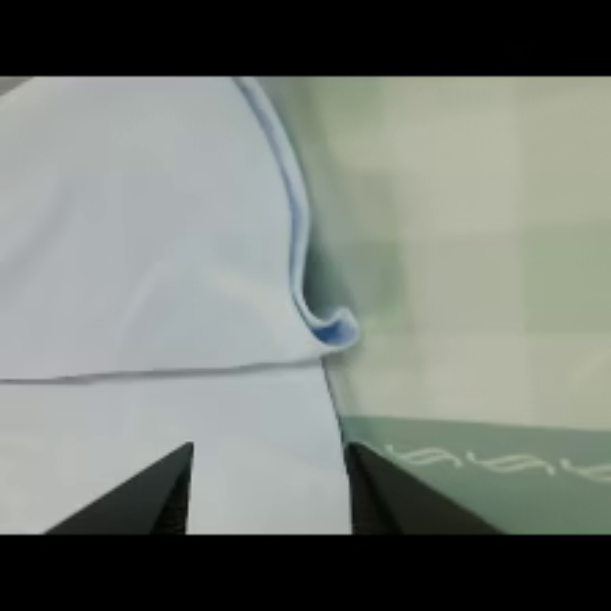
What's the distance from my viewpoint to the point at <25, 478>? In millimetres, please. 481 mm
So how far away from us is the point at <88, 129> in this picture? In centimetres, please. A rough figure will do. 27 cm
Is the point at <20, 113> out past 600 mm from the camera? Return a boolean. false
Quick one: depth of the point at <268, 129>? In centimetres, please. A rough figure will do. 23 cm
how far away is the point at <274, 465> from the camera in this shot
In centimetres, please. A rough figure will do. 33 cm
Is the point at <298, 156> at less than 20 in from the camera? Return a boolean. true
